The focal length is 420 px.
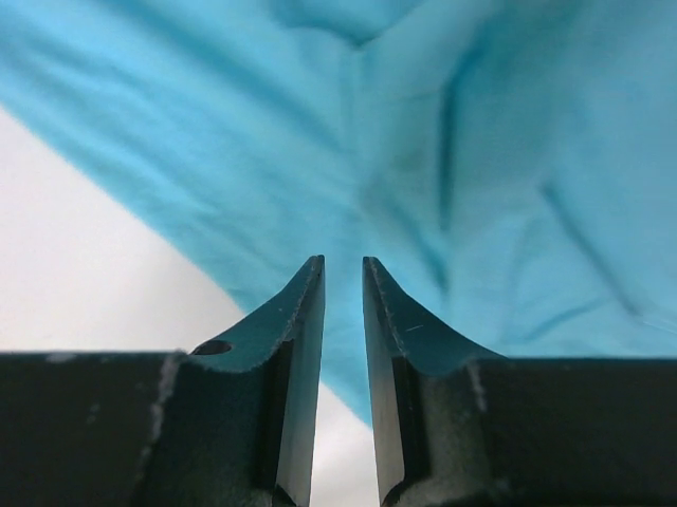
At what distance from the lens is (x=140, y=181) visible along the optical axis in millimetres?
188

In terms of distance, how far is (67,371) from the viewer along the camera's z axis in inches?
1.44

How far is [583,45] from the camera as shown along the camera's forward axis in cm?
13.8

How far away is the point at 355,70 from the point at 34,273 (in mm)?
211

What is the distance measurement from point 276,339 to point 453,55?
11.8 centimetres

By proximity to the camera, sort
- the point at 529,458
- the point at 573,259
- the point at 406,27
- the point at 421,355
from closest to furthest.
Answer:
the point at 529,458 < the point at 421,355 < the point at 406,27 < the point at 573,259

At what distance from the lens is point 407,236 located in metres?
0.185

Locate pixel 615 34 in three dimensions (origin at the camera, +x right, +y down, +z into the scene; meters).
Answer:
(0.090, -0.073, 0.135)

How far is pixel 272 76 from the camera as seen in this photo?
15.5 centimetres

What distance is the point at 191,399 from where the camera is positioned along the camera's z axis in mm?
40

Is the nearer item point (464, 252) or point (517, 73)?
point (517, 73)

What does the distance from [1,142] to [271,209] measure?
13.1 cm

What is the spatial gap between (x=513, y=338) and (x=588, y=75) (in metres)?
0.121

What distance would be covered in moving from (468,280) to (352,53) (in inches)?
4.31

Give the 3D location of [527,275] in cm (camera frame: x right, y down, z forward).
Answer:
(8.3, 0.9, 18.5)

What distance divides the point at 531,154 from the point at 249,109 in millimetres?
111

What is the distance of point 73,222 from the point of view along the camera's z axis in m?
0.208

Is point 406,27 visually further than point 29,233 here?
No

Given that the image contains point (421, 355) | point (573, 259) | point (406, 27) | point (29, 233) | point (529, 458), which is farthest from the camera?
point (29, 233)

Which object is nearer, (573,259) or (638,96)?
(638,96)

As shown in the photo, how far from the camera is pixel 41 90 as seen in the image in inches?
6.72

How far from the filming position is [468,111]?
0.502 ft

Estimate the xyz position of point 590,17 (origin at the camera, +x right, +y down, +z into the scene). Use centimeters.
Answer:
(8.1, -7.8, 13.4)
